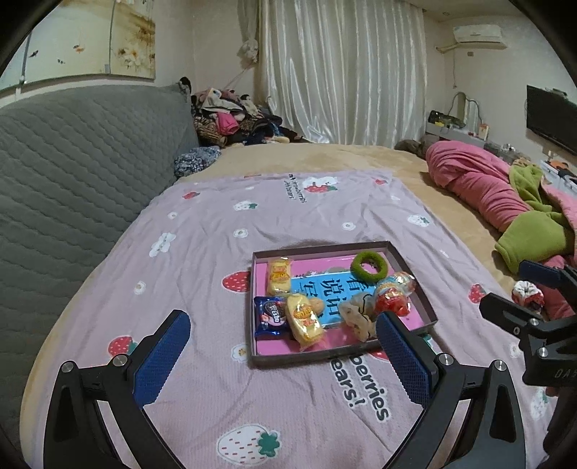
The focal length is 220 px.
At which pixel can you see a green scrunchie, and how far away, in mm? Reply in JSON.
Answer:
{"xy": [368, 266], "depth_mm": 444}

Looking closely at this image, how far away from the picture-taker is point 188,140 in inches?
49.88

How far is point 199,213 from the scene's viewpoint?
0.626 m

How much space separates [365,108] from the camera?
2173 mm

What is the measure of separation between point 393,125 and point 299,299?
9.676 feet

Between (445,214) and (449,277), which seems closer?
(449,277)

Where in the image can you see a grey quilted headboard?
[71,162]

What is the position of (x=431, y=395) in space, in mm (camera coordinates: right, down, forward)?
(50, 50, 50)

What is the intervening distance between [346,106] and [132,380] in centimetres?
279.3

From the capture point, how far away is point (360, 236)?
517mm

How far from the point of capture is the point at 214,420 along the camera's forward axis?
0.696 feet

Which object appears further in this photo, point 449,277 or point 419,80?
point 419,80

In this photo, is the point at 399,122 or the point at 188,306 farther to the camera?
the point at 399,122

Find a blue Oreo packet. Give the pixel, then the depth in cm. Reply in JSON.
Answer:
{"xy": [270, 316], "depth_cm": 33.3}

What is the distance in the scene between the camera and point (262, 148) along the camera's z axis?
1391mm

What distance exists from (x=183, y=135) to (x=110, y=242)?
0.929 meters

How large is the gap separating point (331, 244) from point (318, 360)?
0.887 feet

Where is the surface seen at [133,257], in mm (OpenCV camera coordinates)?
(-381, 25, 469)

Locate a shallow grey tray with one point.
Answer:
(415, 274)

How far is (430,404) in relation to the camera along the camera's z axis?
0.044 m

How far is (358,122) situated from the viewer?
226.5 cm
